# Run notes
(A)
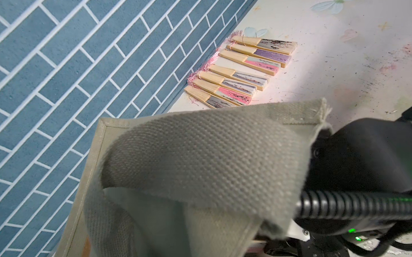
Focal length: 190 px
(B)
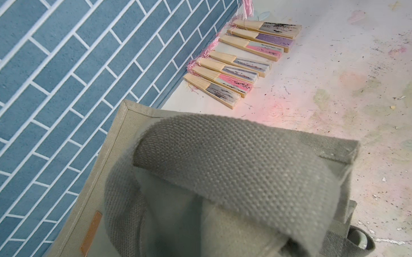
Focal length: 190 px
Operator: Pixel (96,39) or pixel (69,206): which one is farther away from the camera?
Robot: Pixel (69,206)
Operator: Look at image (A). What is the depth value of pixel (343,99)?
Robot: 41.3 cm
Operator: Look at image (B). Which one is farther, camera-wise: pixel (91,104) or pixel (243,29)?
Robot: Pixel (243,29)
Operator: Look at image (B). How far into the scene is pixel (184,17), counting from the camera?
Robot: 56.5 cm
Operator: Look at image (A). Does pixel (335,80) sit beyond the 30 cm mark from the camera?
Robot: Yes
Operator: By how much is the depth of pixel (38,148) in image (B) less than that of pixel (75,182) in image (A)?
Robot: 7.5 cm
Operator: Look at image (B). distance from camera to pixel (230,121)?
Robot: 7.9 cm
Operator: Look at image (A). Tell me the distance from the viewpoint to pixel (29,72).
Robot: 37.9 cm
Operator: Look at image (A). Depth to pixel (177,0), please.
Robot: 53.6 cm
